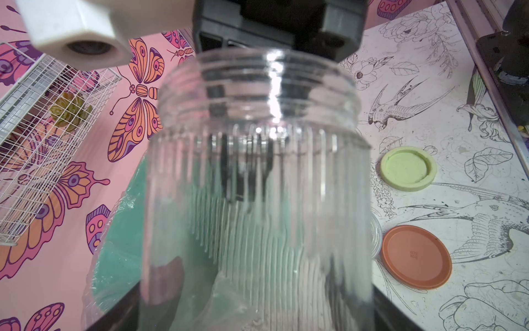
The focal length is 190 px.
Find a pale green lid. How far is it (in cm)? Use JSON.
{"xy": [408, 167], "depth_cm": 34.2}
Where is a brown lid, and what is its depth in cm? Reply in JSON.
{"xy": [416, 255], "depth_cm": 27.9}
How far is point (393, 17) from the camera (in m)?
0.512
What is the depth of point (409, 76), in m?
0.423
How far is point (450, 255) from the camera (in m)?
0.274
